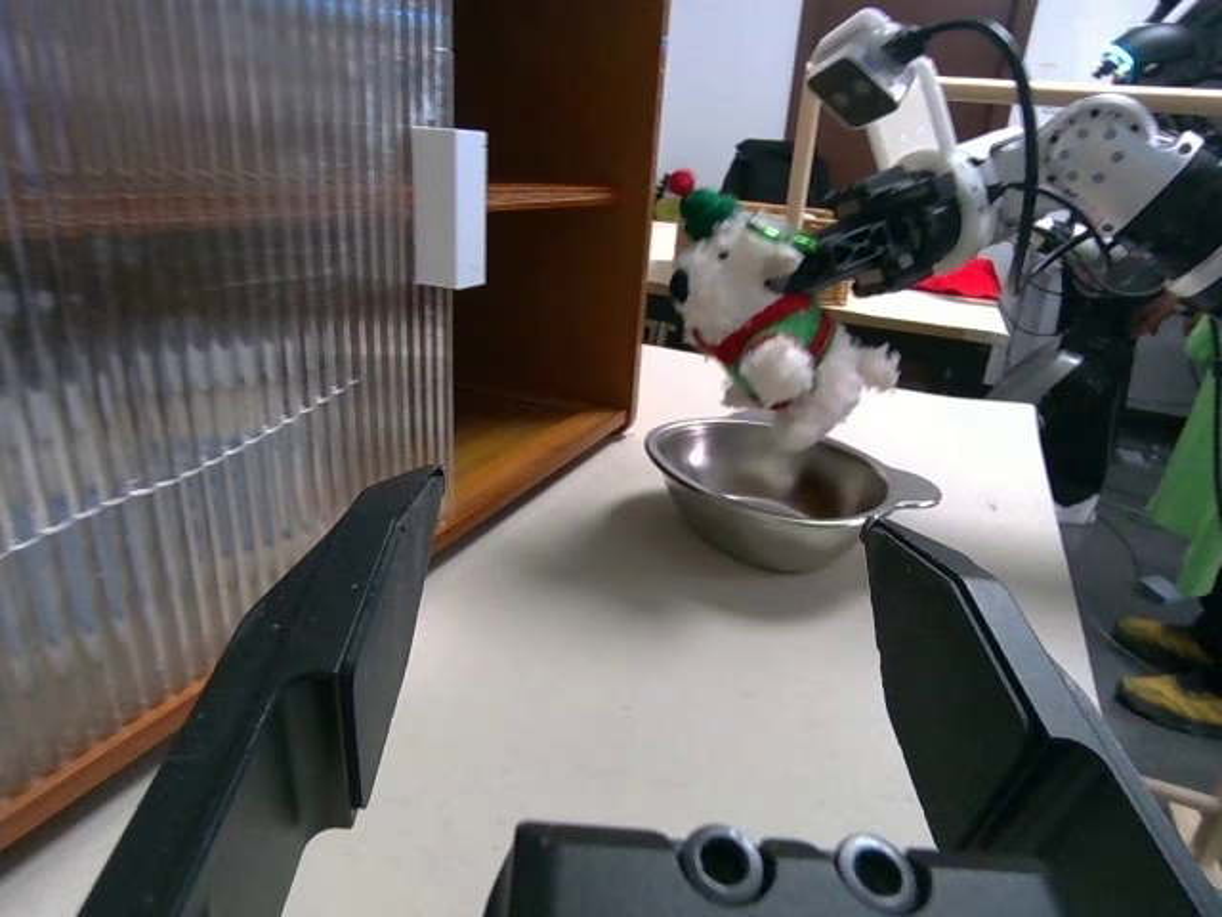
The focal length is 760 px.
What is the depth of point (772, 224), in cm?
36.9
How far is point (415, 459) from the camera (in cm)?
32.0
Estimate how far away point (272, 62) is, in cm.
21.1
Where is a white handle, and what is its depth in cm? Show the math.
Pixel: (451, 209)
Edges: (449, 128), (449, 289)
Size in the image = 289 − 128 = 161 px
True size ≈ 5.6 cm
Depth = focal length × true size ÷ size in the image = 760 × 5.6 ÷ 161 = 26.4 cm
